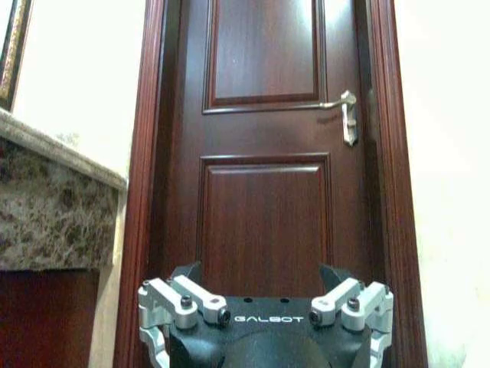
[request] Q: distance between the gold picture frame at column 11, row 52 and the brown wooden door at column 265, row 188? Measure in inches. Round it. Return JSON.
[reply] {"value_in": 35}
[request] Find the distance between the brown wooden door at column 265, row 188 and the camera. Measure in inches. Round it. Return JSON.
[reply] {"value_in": 34}
